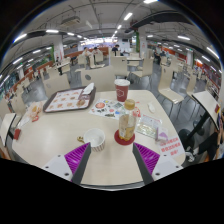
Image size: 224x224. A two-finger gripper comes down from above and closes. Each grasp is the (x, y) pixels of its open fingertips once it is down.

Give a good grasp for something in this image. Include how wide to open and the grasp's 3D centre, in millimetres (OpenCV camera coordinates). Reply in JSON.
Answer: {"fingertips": [[114, 109], [142, 111]], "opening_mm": 85, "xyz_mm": [47, -3, 254]}

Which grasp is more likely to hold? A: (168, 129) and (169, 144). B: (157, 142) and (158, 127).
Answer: B

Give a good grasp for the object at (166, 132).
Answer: [[153, 133], [168, 136]]

